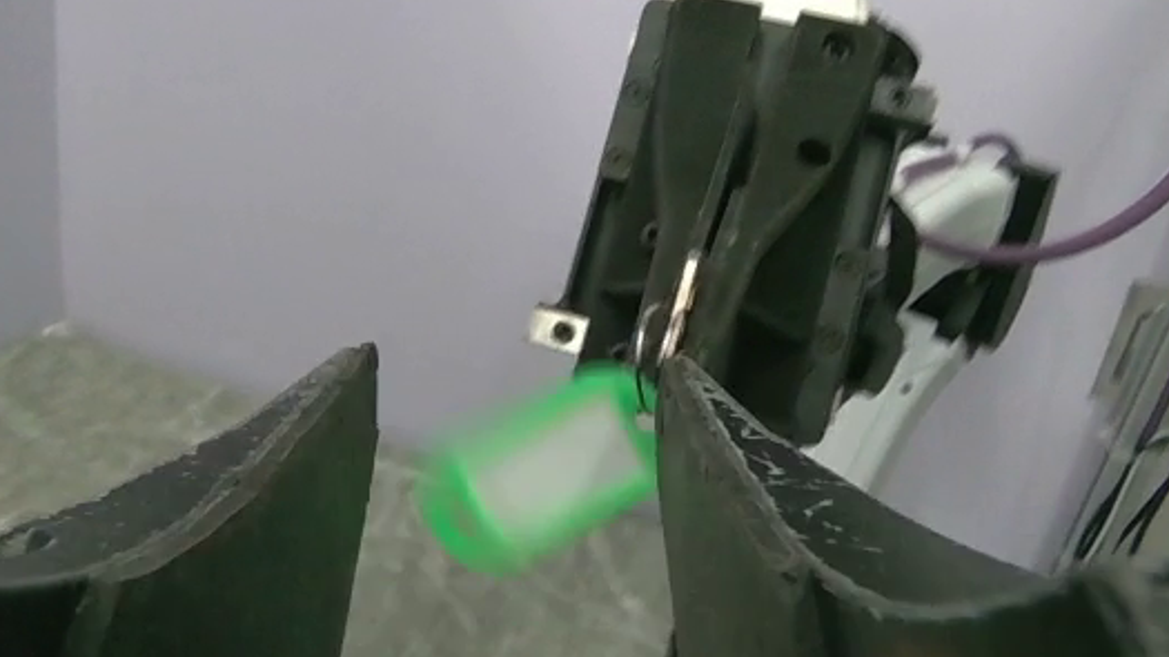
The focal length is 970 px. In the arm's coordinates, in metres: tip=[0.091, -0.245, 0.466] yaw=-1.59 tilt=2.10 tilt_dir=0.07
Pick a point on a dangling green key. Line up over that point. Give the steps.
Dangling green key: at (535, 473)
Where the gripper would land: (497, 473)
Gap right in the picture ≈ 0.006 m
Gap up in the picture ≈ 0.000 m
Picture right, in the arm's axes = (cos(yaw), sin(yaw)) = (cos(-1.59), sin(-1.59)) = (-0.019, -1.000)
Picture up, in the arm's axes = (-sin(yaw), cos(yaw)) = (1.000, -0.019)
Move = gap right * picture right + gap up * picture up = 0.006 * (-0.019, -1.000) + 0.000 * (1.000, -0.019) = (0.000, -0.006) m
New position = tip + move = (0.091, -0.245) + (0.000, -0.006) = (0.091, -0.251) m
Distance to move = sqrt(0.000^2 + (-0.006)^2) = 0.006 m
Lined up already (within 0.02 m)? 0.006 < 0.02, so yes
